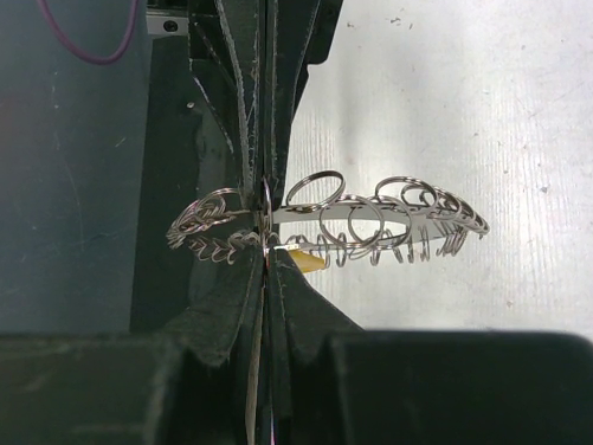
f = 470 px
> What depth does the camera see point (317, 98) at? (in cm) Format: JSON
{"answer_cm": 44.3}
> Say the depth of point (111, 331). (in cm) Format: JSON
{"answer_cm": 47.8}
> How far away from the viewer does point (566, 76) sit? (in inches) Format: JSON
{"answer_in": 14.9}
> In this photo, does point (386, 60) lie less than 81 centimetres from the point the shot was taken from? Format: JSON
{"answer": true}
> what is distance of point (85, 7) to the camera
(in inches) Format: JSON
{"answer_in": 21.8}
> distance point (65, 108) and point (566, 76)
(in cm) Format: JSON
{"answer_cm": 52.2}
